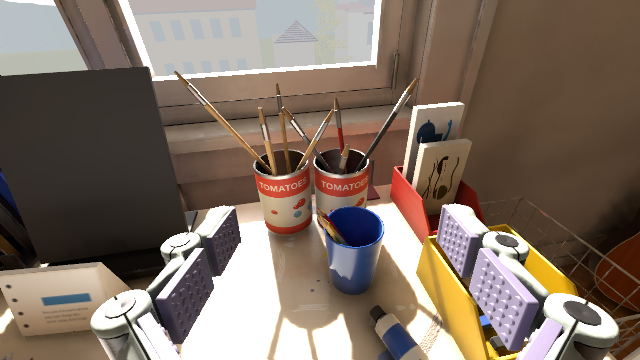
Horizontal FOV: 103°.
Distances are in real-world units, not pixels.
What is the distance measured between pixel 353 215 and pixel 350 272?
8.0 cm

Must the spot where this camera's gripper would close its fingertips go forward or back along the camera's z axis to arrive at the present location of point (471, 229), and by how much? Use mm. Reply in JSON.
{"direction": "back", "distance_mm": 29}

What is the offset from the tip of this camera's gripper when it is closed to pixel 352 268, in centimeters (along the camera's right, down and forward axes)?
(3.3, 9.1, 19.1)

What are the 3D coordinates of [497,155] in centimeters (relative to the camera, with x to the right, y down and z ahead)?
(57.5, -7.9, 83.1)

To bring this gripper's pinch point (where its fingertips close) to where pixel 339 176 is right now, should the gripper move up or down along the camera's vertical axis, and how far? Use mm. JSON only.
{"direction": "up", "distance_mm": 28}

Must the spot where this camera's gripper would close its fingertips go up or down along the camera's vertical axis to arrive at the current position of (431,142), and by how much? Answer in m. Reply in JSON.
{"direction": "up", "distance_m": 0.085}

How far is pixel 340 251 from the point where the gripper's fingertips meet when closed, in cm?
19.1

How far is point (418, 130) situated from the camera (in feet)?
1.43

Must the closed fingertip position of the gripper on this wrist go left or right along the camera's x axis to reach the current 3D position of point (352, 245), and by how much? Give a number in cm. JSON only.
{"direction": "right", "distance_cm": 4.2}

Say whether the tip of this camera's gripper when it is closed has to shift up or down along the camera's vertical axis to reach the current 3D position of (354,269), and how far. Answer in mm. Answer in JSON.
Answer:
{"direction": "down", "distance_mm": 92}

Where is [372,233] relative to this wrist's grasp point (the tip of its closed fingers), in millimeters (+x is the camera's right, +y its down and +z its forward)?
(67, 54, 232)

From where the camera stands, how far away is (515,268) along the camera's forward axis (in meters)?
0.09

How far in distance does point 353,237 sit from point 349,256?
82mm

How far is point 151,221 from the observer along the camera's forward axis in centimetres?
43.5

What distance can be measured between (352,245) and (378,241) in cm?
9.8

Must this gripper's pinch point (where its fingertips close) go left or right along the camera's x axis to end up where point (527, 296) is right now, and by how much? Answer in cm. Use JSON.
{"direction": "right", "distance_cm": 5.4}

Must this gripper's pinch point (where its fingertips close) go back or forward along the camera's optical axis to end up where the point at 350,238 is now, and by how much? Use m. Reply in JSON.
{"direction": "forward", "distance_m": 0.260}

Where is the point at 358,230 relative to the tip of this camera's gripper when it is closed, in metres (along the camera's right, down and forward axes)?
(0.049, 0.053, 0.249)

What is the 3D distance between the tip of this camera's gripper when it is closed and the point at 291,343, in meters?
0.26

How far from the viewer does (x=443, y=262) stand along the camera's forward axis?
0.32 metres
